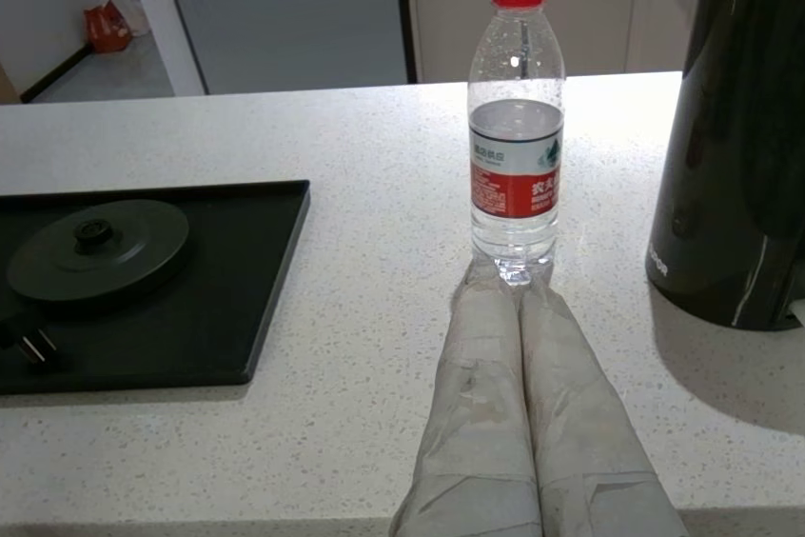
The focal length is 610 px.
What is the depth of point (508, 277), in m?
0.452
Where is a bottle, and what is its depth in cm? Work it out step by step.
Position in the image: (518, 72)
Edge pixels: (470, 139), (560, 143)
Size in pixels = sqrt((560 - 470)^2 + (143 - 139)^2) = 90 px
Real size ≈ 5.7 cm
Depth = focal length * real size / size in pixels = 610 * 5.7 / 90 = 38.6 cm
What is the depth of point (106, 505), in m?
0.342
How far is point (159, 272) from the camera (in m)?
0.460
